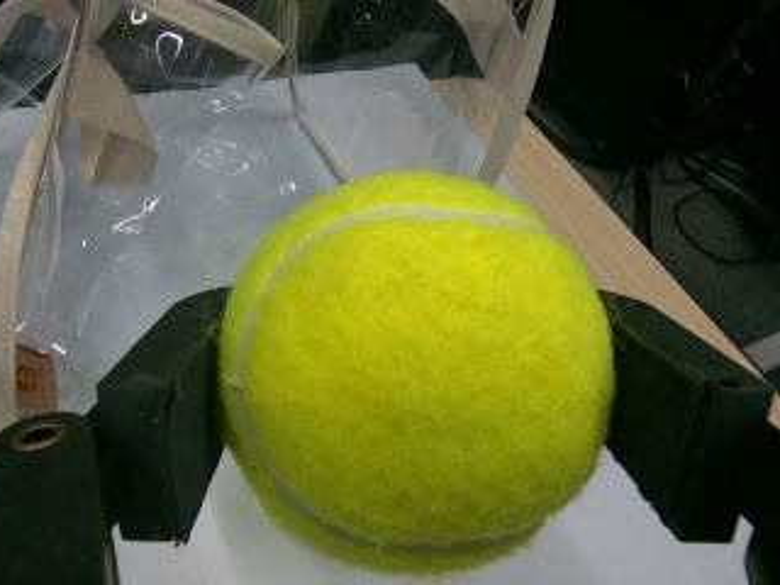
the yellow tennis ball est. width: 60 mm
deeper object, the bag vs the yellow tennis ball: the bag
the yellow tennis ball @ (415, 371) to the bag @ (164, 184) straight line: 330 mm
